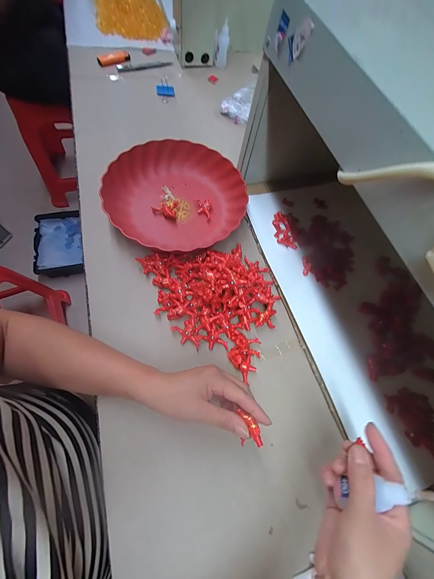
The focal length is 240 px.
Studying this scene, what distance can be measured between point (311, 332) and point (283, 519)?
0.798 ft

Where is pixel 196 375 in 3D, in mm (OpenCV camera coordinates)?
(-25, 101, 279)

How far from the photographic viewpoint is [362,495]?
218 mm

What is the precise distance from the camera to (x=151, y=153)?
0.46m

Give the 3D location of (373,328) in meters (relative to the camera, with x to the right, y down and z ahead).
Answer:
(0.255, 0.063, 0.385)

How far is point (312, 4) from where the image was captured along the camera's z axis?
22.0 cm

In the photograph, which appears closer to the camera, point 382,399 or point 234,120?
point 382,399

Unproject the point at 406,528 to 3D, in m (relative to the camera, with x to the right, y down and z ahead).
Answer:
(0.168, 0.212, 0.210)

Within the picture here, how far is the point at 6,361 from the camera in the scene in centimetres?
28.3

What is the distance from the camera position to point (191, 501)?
29.8 cm

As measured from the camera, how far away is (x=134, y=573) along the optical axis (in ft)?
0.86

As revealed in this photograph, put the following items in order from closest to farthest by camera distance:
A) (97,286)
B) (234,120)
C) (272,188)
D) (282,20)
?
(282,20) < (272,188) < (234,120) < (97,286)

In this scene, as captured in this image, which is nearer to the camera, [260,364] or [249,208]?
[260,364]

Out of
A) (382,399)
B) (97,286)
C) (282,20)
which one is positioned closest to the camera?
(282,20)

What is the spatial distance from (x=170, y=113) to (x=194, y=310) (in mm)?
738

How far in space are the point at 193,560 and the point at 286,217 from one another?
508mm

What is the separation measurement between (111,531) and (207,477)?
120mm

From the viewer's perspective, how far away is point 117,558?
265 millimetres

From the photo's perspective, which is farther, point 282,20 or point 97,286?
point 97,286

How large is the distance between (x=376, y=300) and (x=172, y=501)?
1.397ft

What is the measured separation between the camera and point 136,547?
0.27m

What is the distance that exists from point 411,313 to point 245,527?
0.40 meters

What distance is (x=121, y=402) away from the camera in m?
0.32
